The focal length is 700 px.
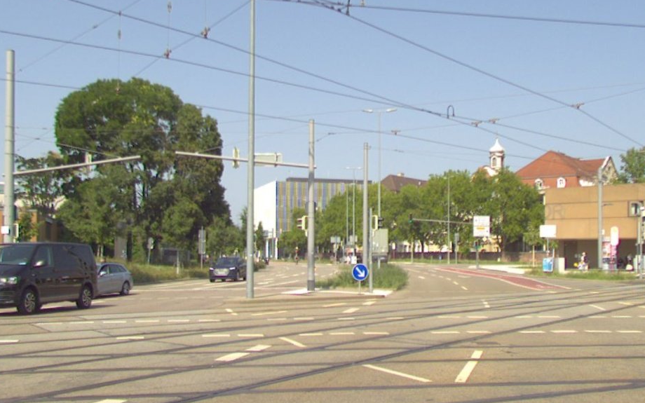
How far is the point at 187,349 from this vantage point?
35.6 ft

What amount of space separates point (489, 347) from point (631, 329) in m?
4.50

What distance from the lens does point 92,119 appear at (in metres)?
78.5

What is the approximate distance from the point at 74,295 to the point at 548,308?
44.4 ft

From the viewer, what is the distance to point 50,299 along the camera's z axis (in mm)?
19187

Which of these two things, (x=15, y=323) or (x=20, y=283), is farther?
(x=20, y=283)

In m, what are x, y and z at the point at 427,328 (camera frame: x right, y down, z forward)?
(2.13, 2.51, 14.17)

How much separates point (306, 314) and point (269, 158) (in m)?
14.1

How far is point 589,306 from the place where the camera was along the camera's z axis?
2011 centimetres

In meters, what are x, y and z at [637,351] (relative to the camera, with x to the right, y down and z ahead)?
(4.78, 2.22, 10.61)

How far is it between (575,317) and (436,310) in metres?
3.60

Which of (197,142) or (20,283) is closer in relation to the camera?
(20,283)

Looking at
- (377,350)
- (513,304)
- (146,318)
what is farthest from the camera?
(513,304)

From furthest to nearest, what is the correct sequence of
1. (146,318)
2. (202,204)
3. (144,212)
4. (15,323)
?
(202,204) > (144,212) > (146,318) > (15,323)

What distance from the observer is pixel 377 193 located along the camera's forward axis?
172 feet

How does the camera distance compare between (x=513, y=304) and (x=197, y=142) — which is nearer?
(x=513, y=304)

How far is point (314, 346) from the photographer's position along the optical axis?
36.7 ft

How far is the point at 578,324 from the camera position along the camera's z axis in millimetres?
14747

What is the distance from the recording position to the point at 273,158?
3091cm

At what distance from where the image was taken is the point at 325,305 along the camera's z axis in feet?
67.8

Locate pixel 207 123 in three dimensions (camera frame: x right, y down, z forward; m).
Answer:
(-11.89, -7.74, 72.21)

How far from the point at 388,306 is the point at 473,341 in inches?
329

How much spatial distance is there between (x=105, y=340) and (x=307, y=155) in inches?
762
